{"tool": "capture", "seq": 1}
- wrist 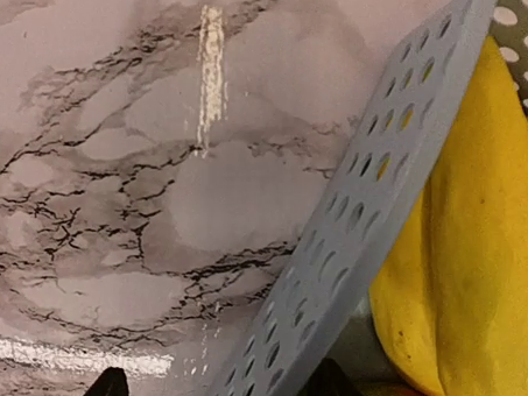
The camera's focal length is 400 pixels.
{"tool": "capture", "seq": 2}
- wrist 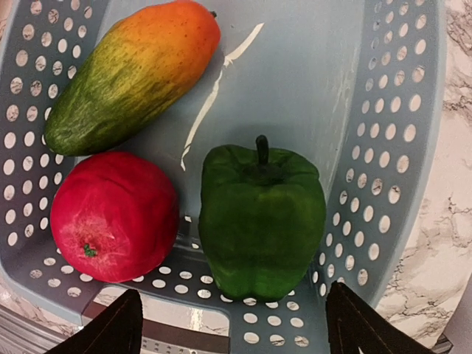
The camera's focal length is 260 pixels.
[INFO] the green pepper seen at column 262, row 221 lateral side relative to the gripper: right
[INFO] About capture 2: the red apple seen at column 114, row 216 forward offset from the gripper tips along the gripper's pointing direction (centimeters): 2.7
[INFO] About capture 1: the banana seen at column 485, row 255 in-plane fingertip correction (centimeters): right by 7.2 / up by 3.2
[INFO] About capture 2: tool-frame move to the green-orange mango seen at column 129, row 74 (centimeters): left by 4.7 / up by 8.3 / forward by 5.4
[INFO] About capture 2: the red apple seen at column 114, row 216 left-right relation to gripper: left
